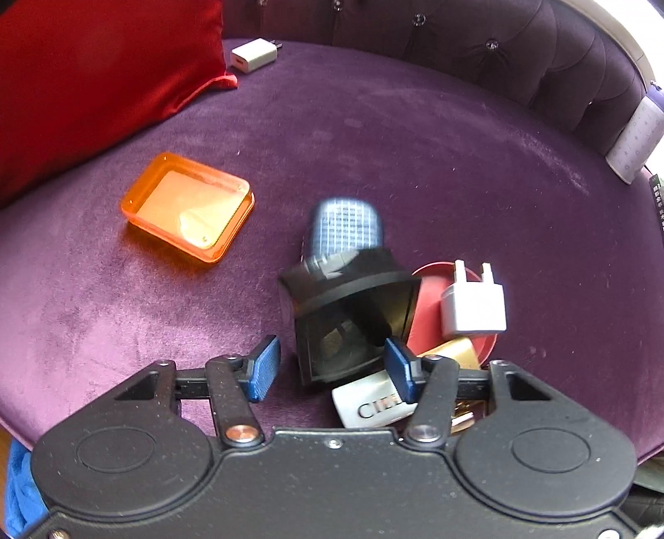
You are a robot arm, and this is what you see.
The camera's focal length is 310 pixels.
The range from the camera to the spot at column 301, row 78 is 10.5in.
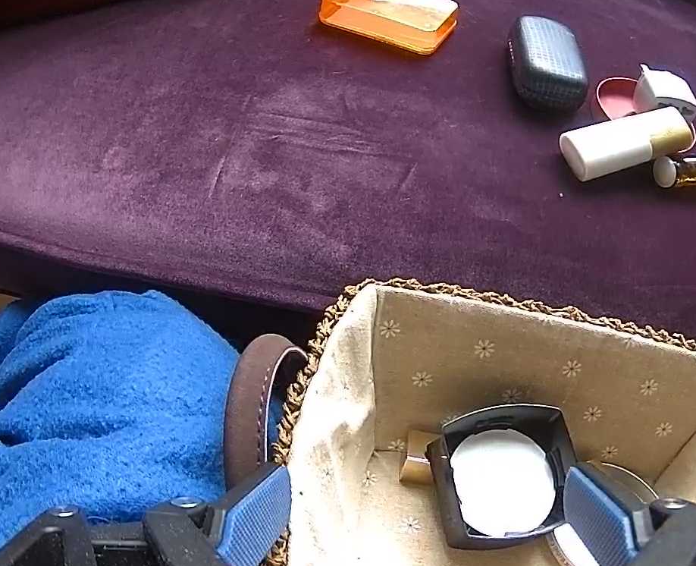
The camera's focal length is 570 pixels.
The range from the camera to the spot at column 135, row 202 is 10.9in.
